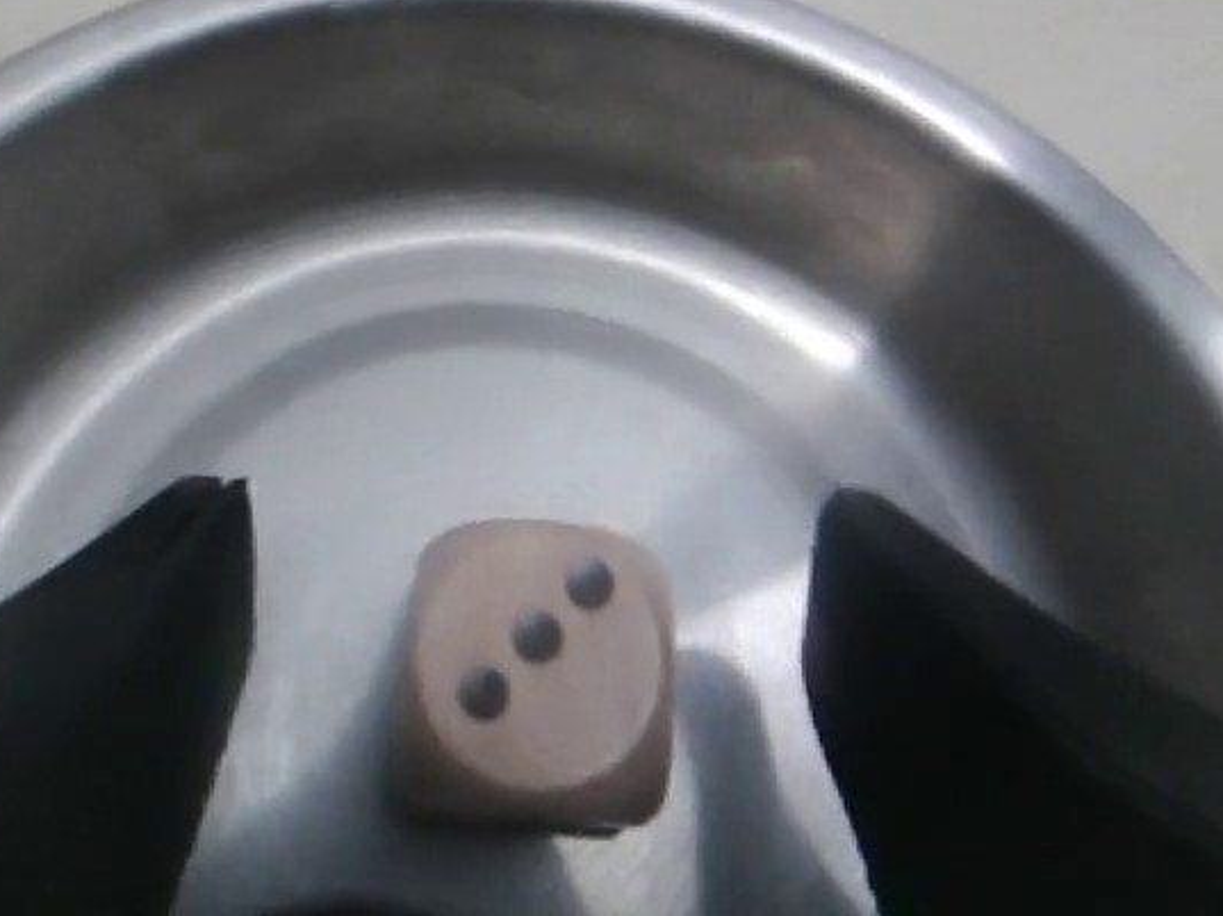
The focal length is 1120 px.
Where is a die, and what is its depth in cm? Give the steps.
Location: (531, 723)
Opposite edges: (403, 664), (670, 686)
Size in the image = √((670 − 403)² + (686 − 664)²) = 268 px
Physical size ≈ 2.8 cm
Depth = focal length × physical size ÷ size in the image = 1120 × 2.8 ÷ 268 = 11.7 cm
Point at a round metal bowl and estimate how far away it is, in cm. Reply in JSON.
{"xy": [424, 242], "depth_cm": 17.3}
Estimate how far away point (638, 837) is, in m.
0.139
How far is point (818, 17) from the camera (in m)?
0.145
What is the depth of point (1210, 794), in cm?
6.3
